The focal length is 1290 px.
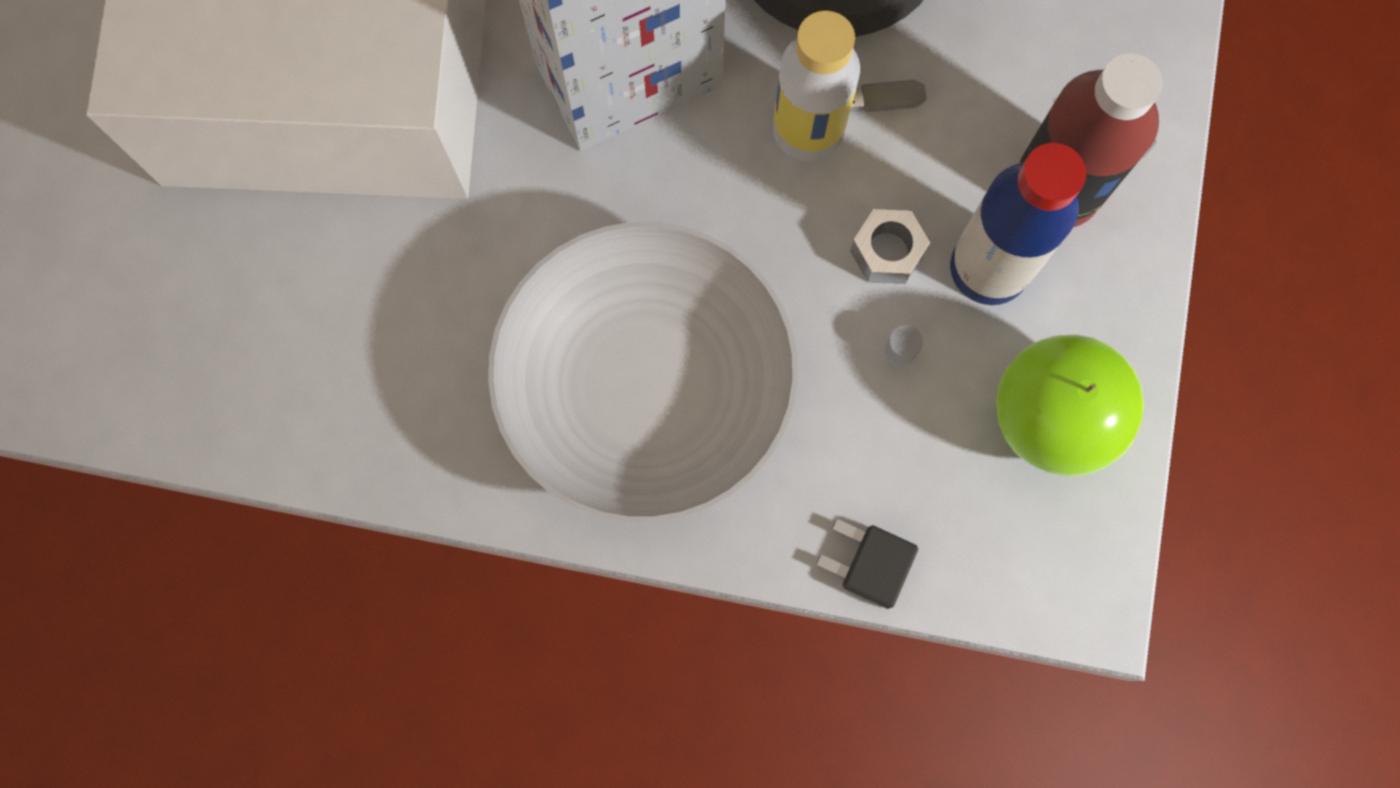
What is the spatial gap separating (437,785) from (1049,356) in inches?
43.30

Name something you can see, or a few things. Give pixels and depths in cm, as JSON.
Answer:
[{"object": "bottle", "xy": [1105, 124], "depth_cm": 66.3}, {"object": "nut", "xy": [899, 228], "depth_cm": 76.0}]

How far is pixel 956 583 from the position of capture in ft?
2.38

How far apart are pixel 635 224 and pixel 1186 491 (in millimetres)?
1121

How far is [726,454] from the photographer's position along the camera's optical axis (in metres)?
0.73

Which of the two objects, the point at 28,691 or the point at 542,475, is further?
the point at 28,691

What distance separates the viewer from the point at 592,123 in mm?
756

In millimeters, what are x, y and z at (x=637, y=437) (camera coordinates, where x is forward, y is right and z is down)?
(741, -36, 25)

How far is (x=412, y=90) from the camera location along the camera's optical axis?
0.69m

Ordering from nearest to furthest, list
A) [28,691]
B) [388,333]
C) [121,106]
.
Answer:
[121,106] < [388,333] < [28,691]

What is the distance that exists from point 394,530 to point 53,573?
1.07m

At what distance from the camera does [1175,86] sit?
794 millimetres

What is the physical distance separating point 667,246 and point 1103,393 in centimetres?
25.3

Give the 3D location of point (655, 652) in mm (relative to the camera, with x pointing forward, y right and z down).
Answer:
(1575, -54, 315)

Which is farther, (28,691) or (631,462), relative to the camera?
(28,691)

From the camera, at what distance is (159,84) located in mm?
686

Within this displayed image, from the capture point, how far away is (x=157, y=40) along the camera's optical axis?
692 millimetres

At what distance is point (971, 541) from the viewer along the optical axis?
73.1cm
